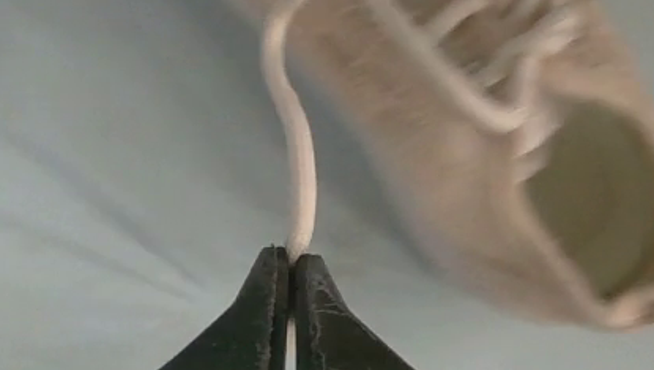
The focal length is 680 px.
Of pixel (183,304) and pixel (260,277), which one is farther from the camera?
Pixel (183,304).
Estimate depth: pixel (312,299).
11.0 centimetres.
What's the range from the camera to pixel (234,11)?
22.7 centimetres.
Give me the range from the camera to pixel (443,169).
17.6 centimetres.
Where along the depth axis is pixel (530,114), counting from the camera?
16.7 centimetres.
